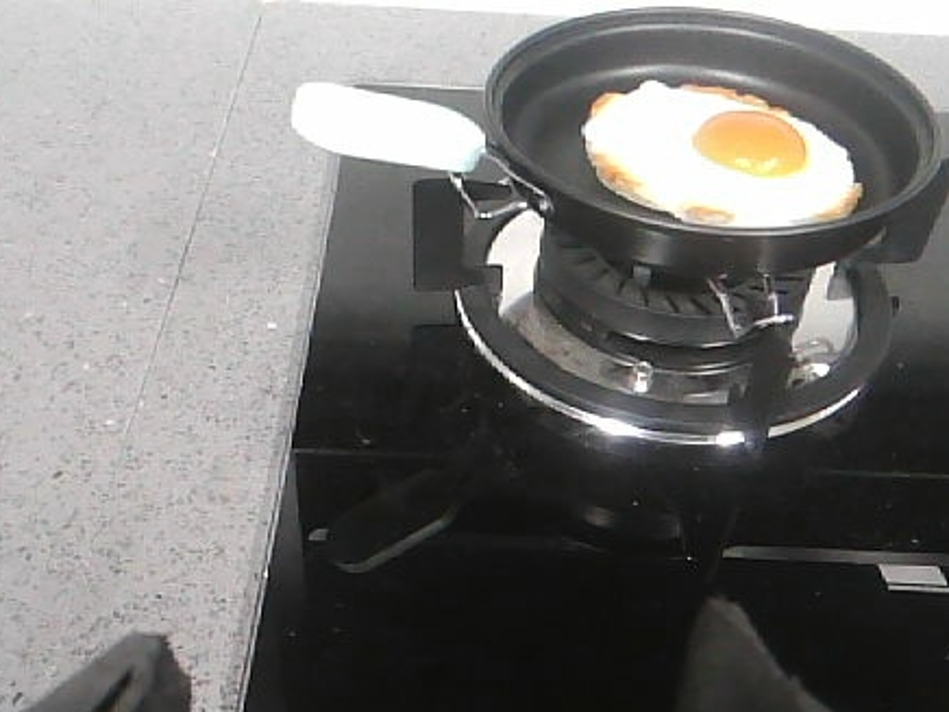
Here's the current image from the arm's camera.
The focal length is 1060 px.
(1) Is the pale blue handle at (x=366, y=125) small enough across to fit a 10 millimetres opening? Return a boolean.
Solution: False
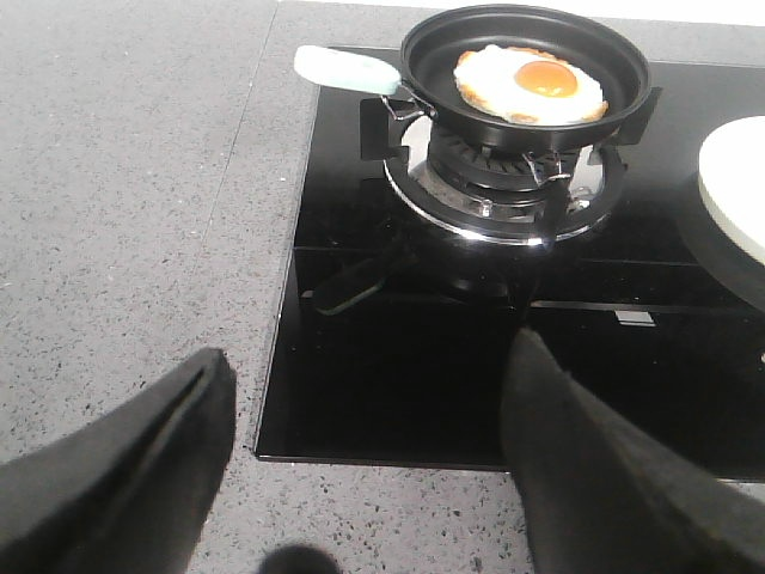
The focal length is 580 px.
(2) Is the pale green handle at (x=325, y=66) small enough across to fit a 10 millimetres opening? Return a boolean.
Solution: False
